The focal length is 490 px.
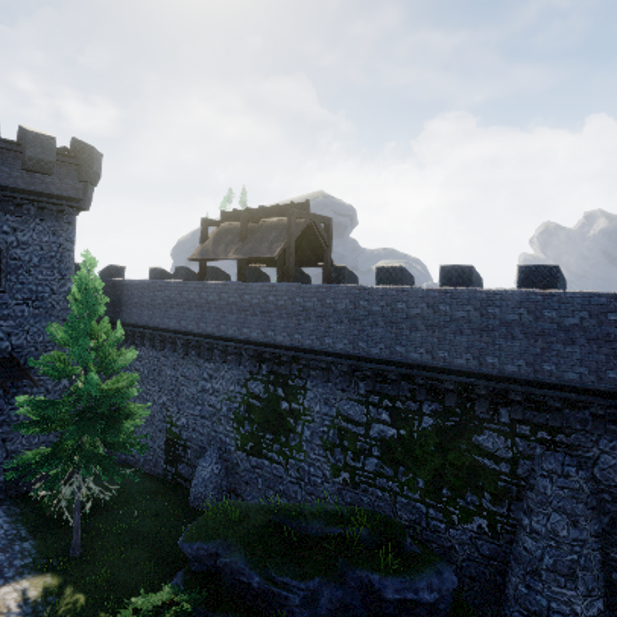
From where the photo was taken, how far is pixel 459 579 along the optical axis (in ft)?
54.2

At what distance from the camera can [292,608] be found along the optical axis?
13.4 m

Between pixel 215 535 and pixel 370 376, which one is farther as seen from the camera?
pixel 370 376

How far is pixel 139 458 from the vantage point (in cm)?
2775

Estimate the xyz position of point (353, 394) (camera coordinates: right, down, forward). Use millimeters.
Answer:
(1621, 3197, 18878)

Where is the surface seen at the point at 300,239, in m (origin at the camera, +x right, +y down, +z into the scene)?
(-0.48, -3.44, 23.78)

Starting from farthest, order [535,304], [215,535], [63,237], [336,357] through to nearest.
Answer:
1. [63,237]
2. [336,357]
3. [215,535]
4. [535,304]

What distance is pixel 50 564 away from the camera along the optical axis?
55.4 ft

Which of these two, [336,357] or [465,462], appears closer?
[465,462]

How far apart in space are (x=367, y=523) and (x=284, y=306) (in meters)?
8.74

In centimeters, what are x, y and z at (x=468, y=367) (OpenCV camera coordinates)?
(489, 176, 1570)

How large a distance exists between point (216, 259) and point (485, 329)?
1273 centimetres

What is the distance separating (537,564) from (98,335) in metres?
15.5

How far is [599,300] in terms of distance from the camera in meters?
13.6

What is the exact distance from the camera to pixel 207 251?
24.0m

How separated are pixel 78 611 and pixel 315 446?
378 inches

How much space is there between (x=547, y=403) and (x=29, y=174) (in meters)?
22.9

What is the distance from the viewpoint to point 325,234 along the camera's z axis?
23.2m

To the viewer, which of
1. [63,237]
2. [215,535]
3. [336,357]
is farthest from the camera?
[63,237]

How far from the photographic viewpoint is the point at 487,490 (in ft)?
52.3

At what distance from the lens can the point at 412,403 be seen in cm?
1741

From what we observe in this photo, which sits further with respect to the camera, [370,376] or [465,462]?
[370,376]

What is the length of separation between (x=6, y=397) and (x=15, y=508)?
16.0 feet
